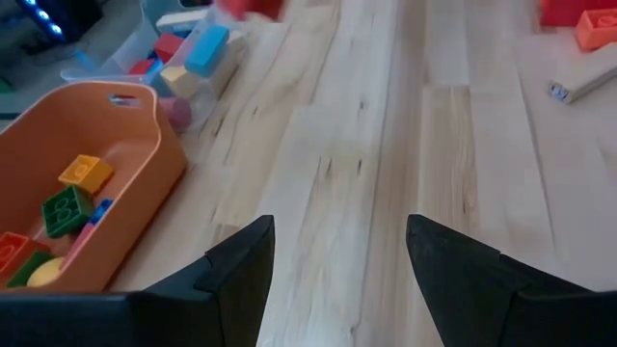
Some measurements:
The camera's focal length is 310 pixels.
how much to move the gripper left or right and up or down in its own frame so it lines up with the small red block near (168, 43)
Left: 0.183 metres, then up: 0.078 metres

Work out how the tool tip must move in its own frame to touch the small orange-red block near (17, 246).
Left: 0.274 metres, then down: 0.098 metres, then forward: 0.141 metres

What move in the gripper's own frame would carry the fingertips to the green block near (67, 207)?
Left: 0.235 metres, then down: 0.069 metres, then forward: 0.161 metres

